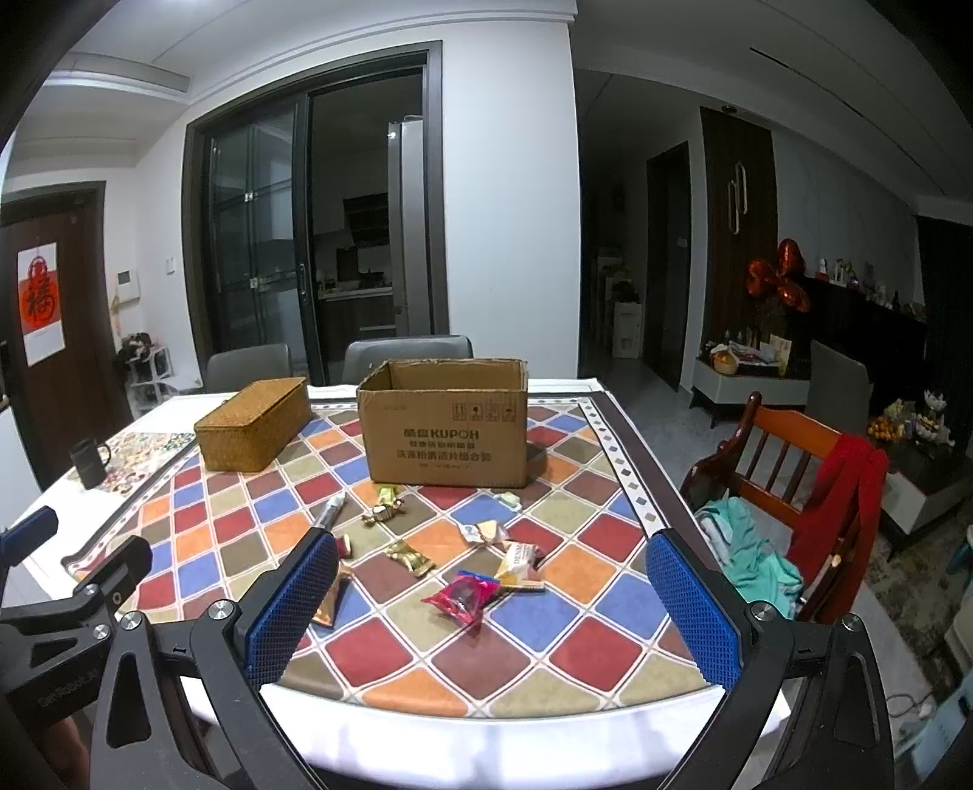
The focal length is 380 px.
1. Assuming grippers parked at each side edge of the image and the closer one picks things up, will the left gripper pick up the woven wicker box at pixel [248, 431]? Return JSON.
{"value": "yes"}
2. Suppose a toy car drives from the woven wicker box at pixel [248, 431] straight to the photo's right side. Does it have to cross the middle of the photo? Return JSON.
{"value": "yes"}
